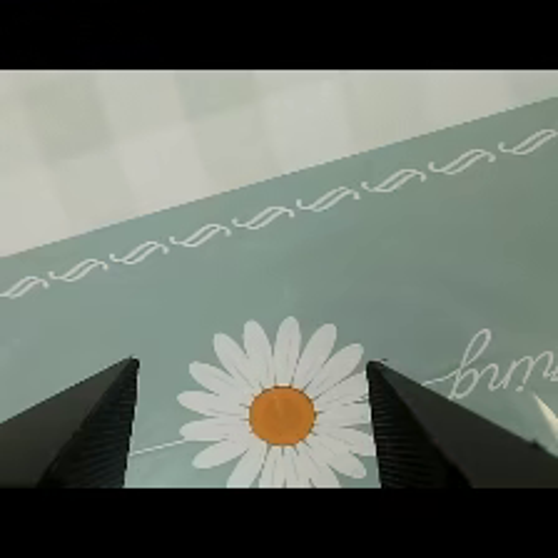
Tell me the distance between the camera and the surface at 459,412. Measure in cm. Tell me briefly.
The scene depth at the surface at 459,412 is 9.5 centimeters.
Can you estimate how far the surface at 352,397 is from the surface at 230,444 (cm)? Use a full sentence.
distance from the surface at 230,444 to the surface at 352,397 is roughly 7.6 centimeters
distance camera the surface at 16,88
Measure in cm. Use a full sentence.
The camera's distance to the surface at 16,88 comes out to 30.2 centimeters.
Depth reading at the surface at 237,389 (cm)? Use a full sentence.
In this image, the depth of the surface at 237,389 is roughly 33.9 centimeters.
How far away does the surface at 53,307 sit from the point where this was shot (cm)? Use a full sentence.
Relative to the camera, the surface at 53,307 sits at a depth of 33.1 centimeters.
